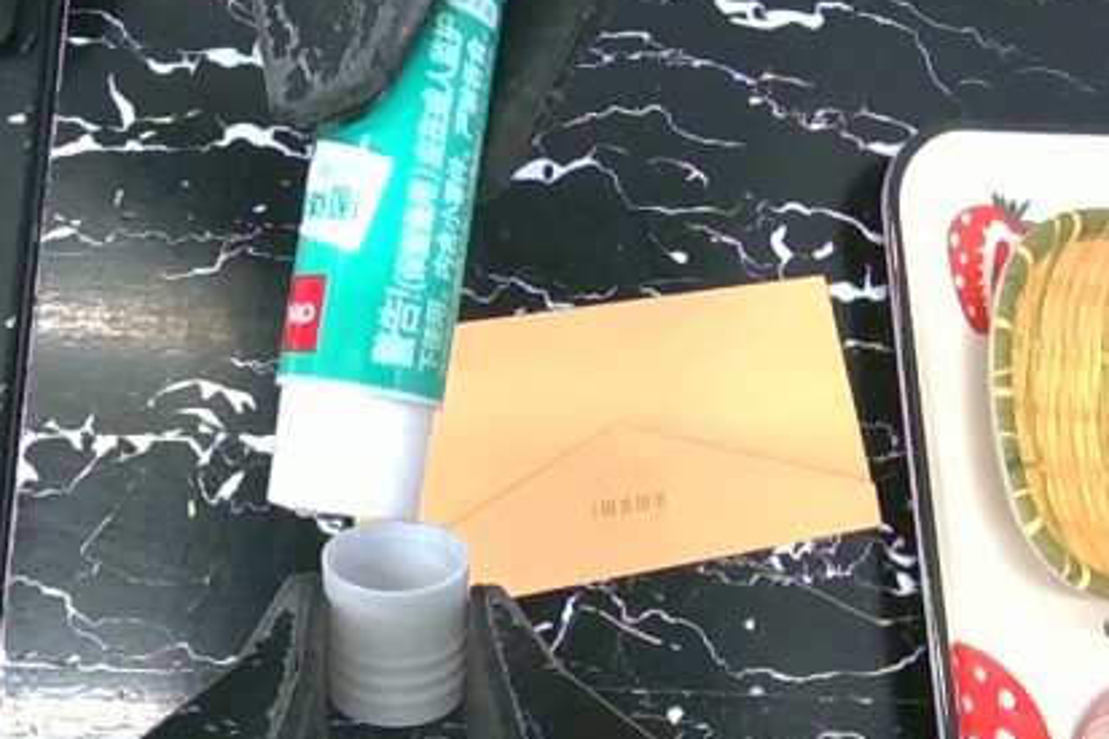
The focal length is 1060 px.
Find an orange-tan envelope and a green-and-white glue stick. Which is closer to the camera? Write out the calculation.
Orange-tan envelope: pixel (675, 452), depth ≈ 42.8 cm
Green-and-white glue stick: pixel (393, 256), depth ≈ 11.2 cm
Comparison: 11.2 < 42.8
Answer: green-and-white glue stick
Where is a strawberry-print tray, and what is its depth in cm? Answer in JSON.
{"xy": [919, 350], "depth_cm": 45.3}
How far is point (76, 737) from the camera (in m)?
0.375
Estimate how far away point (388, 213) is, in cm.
11.2
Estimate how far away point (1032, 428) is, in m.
0.442
